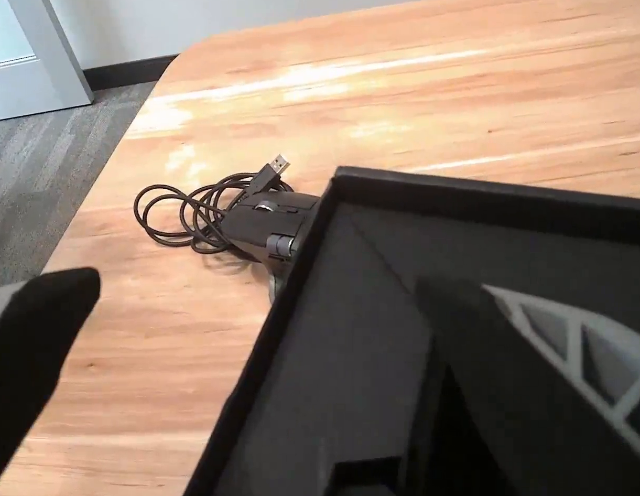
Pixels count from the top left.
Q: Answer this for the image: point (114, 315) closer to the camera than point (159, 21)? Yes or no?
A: Yes
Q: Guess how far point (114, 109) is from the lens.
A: 6.5 feet
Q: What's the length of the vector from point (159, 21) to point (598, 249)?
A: 6.6 feet
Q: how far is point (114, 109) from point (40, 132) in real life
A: 1.1 feet
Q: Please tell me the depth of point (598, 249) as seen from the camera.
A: 0.5 feet
